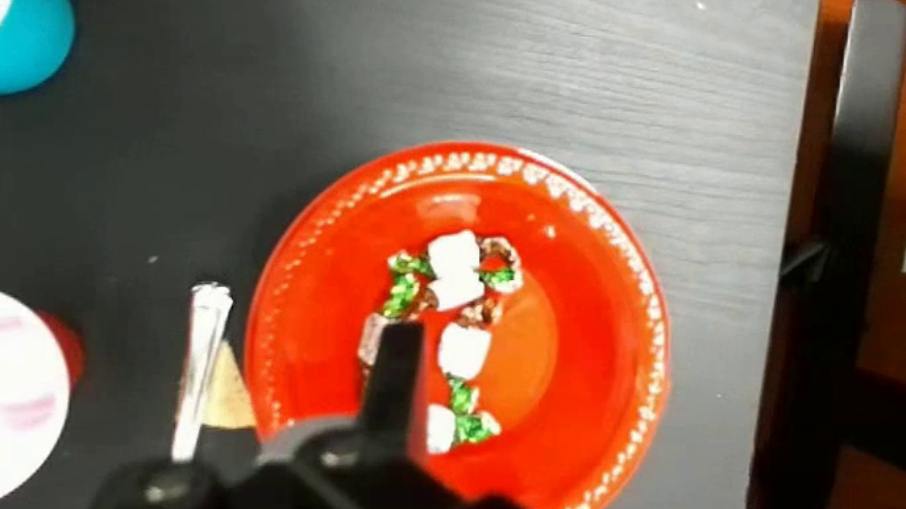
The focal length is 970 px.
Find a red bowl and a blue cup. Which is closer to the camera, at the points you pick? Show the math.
Red bowl: at (607, 299), depth ≈ 42.1 cm
Blue cup: at (37, 28), depth ≈ 36.9 cm
Compare the depths: 36.9 < 42.1
Closer to the camera: blue cup
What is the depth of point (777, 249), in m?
0.474
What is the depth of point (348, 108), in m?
0.445
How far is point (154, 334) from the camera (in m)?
0.433
